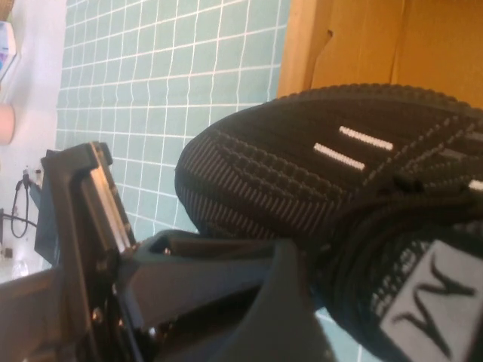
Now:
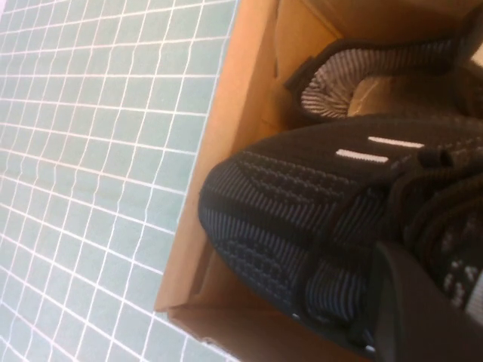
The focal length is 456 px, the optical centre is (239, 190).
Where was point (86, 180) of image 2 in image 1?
[177, 86]
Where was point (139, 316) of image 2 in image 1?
hidden
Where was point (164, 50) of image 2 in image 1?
out of view
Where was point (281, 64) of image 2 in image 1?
out of view
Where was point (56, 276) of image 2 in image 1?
[167, 173]
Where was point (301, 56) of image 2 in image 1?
out of view
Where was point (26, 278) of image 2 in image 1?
[140, 183]
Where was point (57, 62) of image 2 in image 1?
out of view
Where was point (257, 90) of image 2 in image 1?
out of view
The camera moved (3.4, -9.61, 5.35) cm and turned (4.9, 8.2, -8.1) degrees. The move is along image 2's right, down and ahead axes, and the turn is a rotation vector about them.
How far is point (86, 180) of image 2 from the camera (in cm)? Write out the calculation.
Match in image 1: (177, 86)
Lens distortion: small
With the camera's turn undone = (177, 86) rotated by (-4.9, -8.2, 8.1) degrees = (123, 112)
Parallax in y = 112 − 180 = -68 px
Pixels from centre = 112 − 190 = -78 px
Depth = (focal length × move down − pixels from centre × move ahead) ÷ parallax = (456 × (-9.61) − (-78) × 5.35) ÷ (-68) = (-4382.16 − (-417.3)) ÷ (-68) = -3964.86 ÷ (-68) = 58.3 cm
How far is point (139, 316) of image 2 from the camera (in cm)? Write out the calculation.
Match in image 1: hidden, so can't triangulate
Depth ≈ 46.7 cm
